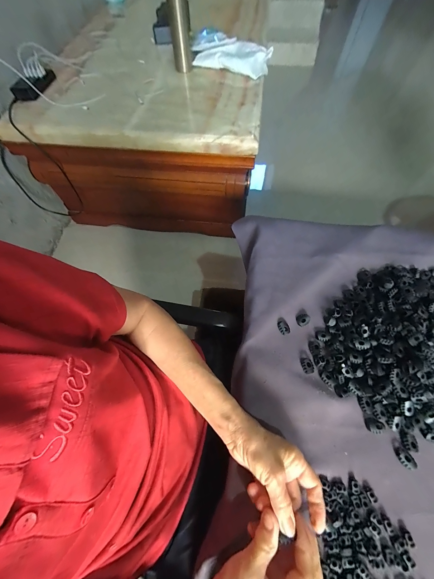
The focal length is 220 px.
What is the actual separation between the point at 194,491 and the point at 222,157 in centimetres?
85.1

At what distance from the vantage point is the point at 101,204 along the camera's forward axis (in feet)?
3.47

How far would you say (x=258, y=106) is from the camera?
2.458 feet

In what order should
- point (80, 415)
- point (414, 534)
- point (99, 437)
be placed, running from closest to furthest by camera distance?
1. point (80, 415)
2. point (99, 437)
3. point (414, 534)

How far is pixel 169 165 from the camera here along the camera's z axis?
0.80m

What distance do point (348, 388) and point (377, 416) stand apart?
0.05m

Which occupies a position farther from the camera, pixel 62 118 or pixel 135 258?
pixel 135 258

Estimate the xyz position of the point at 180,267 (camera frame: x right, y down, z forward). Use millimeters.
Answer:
(-210, -129, 1275)

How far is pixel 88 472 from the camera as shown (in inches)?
7.40

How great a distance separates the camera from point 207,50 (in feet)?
2.88

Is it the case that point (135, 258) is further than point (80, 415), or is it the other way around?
point (135, 258)

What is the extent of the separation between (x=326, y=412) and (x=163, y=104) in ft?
3.25

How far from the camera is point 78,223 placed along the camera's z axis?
1.19 meters

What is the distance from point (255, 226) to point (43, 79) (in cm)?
107.2

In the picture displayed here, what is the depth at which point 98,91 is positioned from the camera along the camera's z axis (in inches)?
33.21

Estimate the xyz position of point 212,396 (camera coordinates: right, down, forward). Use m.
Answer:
(-0.006, 0.135, 0.281)

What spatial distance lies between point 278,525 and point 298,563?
1.19 inches

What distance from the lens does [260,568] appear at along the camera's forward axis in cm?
21.2

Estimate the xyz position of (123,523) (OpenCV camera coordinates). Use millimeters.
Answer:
(-108, 268, 253)

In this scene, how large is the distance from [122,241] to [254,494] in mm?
1230

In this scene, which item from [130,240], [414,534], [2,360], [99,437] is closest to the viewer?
[2,360]

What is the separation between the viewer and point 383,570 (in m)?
0.25

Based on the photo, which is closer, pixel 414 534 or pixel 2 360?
pixel 2 360
